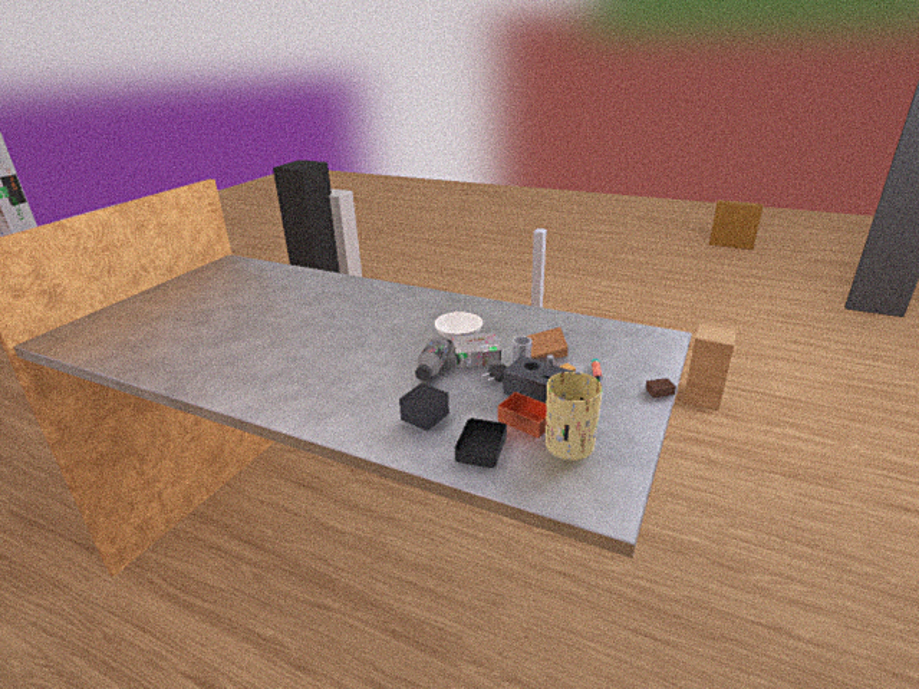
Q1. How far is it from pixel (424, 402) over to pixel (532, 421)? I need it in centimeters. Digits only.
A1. 18.5

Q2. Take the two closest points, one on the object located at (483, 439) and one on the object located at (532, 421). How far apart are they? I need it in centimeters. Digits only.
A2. 2.4

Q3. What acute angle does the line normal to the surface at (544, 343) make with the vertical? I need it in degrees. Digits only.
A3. 15

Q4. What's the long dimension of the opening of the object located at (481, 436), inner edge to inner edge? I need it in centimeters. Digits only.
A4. 8.7

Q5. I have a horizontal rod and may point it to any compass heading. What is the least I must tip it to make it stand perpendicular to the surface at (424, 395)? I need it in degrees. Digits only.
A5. 90

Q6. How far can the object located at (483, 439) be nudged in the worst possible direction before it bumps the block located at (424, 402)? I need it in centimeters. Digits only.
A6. 5.6

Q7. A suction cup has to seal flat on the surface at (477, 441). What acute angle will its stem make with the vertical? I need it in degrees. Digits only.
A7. 0

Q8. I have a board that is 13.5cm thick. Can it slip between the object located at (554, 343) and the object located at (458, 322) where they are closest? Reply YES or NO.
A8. NO

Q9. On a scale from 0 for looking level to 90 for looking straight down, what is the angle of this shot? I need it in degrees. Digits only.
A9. 29

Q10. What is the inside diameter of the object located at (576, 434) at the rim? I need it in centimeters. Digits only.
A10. 8.1

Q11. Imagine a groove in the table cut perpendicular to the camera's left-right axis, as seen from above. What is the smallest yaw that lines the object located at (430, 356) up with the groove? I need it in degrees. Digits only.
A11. 16

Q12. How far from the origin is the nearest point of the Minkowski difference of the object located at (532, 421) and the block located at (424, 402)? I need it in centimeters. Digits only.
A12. 8.8

